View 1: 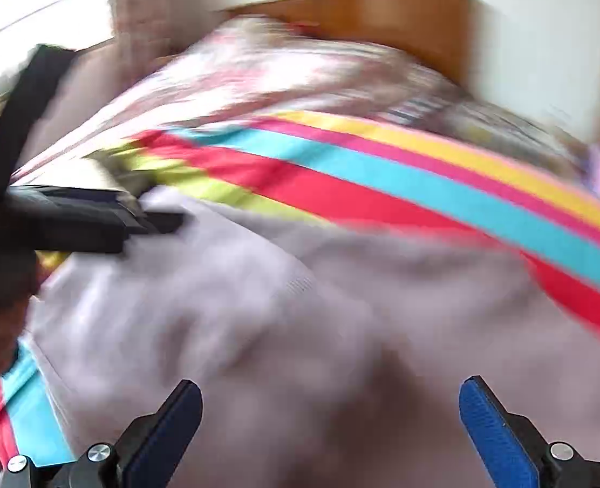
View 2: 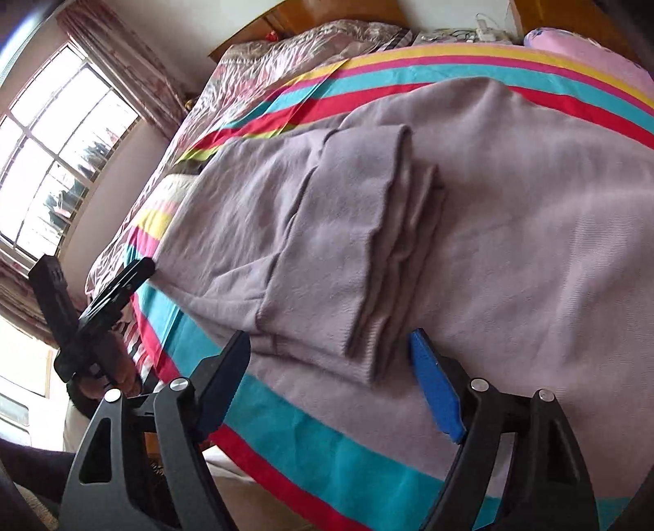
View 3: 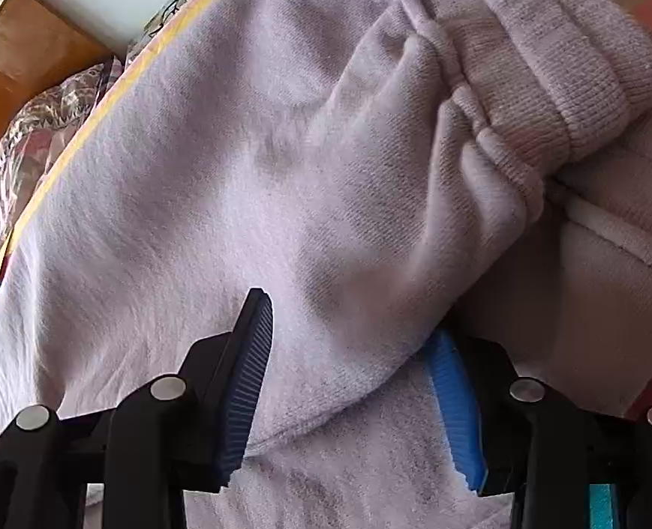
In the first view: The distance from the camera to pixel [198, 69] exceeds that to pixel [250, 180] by 113.0 centimetres.
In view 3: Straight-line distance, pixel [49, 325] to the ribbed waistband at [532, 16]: 26.2 centimetres.
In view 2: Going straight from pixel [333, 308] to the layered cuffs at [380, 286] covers 2.6 centimetres.
